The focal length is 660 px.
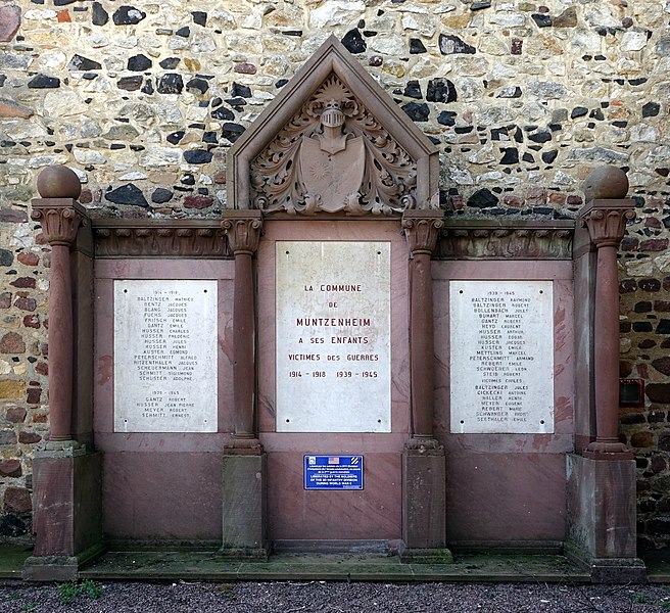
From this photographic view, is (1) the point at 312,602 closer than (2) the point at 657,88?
Yes

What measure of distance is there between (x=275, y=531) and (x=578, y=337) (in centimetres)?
327

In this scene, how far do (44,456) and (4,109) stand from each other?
11.6 ft

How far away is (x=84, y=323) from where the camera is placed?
19.3 ft

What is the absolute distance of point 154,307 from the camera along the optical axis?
20.0ft

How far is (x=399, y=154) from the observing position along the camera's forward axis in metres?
6.00

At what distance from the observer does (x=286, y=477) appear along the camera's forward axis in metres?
5.93

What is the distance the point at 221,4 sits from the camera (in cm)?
663

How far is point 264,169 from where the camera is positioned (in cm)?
598

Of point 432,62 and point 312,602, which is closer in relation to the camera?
point 312,602

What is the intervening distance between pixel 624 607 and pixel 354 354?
114 inches

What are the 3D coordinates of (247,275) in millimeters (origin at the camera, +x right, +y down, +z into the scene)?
(-782, -279, 5883)

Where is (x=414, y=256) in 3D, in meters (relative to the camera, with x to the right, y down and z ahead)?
(0.71, -0.44, 5.90)

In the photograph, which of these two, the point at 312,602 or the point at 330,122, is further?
the point at 330,122

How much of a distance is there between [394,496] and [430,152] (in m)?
3.10

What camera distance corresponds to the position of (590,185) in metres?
5.68

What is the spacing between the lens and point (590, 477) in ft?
18.2

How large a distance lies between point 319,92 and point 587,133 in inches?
110

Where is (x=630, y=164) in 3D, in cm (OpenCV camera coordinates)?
(302, -144, 670)

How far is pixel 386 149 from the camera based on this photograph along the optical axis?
237 inches

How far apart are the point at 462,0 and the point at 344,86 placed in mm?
1756
